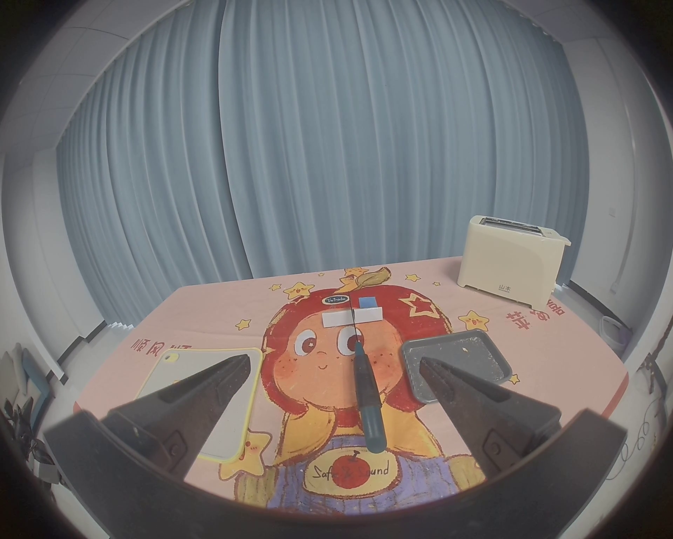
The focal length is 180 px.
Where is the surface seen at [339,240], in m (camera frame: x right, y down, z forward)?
(0.019, -0.169, 1.028)

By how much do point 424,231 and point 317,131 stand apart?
808mm

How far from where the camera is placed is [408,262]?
1.796 ft

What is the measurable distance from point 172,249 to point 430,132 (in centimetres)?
182.2

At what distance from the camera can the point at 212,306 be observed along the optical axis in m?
0.443

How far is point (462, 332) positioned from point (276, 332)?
343 millimetres

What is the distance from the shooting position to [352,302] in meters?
0.403

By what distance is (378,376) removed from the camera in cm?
23.5

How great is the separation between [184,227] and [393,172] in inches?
52.06

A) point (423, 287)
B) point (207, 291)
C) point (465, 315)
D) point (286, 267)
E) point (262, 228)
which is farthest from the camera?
point (286, 267)

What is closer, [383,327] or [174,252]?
[383,327]

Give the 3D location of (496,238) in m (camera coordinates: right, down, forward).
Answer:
(0.325, -0.065, 0.293)

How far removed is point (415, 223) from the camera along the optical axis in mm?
965

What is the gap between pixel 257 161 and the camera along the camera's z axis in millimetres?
827

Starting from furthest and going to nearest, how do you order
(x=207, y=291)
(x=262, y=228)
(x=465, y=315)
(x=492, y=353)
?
(x=262, y=228) → (x=207, y=291) → (x=465, y=315) → (x=492, y=353)

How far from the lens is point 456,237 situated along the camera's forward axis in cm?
103.3

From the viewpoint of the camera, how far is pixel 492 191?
0.882 meters

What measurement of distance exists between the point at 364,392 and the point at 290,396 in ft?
0.390

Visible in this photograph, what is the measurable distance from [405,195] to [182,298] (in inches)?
43.92

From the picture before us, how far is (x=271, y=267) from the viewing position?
43.30 inches

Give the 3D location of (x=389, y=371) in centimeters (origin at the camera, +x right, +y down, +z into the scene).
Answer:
(7.8, 14.8, 23.8)

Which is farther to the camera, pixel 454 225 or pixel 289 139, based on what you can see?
pixel 454 225
